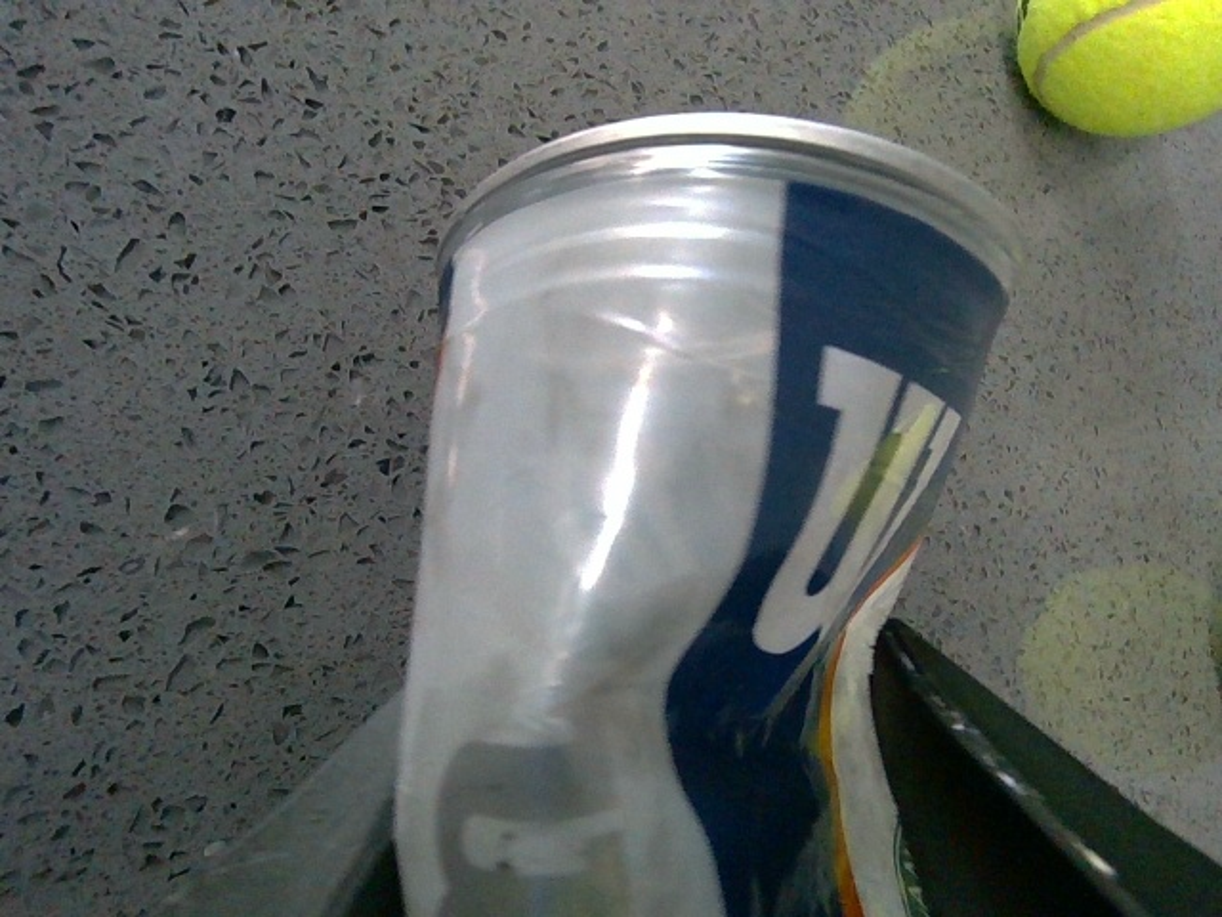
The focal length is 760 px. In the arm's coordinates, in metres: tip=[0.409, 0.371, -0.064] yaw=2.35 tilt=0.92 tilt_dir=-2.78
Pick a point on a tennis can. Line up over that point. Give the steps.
Tennis can: at (669, 537)
Going straight down, the gripper lands at: (671, 638)
Error right in the image ≈ -0.018 m
Error up in the image ≈ 0.007 m
Image right, in the arm's axes = (cos(yaw), sin(yaw)) = (cos(2.35), sin(2.35)) = (-0.703, 0.711)
Image up, in the arm's axes = (-sin(yaw), cos(yaw)) = (-0.711, -0.703)
Move = error right × image right + error up × image up = -0.018 × (-0.703, 0.711) + 0.007 × (-0.711, -0.703) = (0.008, -0.018) m
Target = tip + move = (0.409, 0.371) + (0.008, -0.018) = (0.417, 0.353) m
Length of the move = √(0.008² + (-0.018)²) = 0.01970 m
Already lined up (within 0.02 m)? 0.01970 < 0.02, so yes
